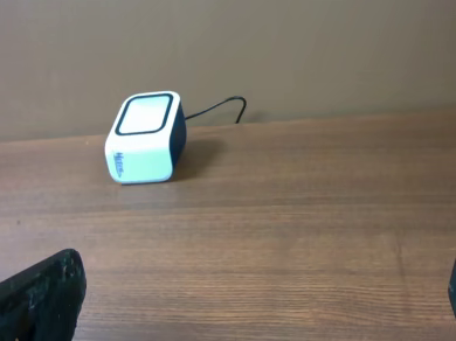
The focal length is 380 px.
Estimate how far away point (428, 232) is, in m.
0.360
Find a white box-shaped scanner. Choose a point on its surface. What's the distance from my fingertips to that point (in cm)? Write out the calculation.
Where the fingertips would meet: at (266, 268), depth ~ 9.5 cm
White box-shaped scanner: at (145, 143), depth ~ 48.8 cm
Ahead = object depth - fingertip depth = 48.8 - 9.5 = 39.3 cm
Right of the fingertips ~ -15.7 cm
Down from the fingertips ~ -1.7 cm
Straight-line distance = sqrt(ahead**2 + right**2 + down**2) = sqrt(39.3**2 + (-15.7)**2 + (-1.7)**2) = 42.4 cm
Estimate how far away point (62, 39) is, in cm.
63.2
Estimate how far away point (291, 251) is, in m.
0.359
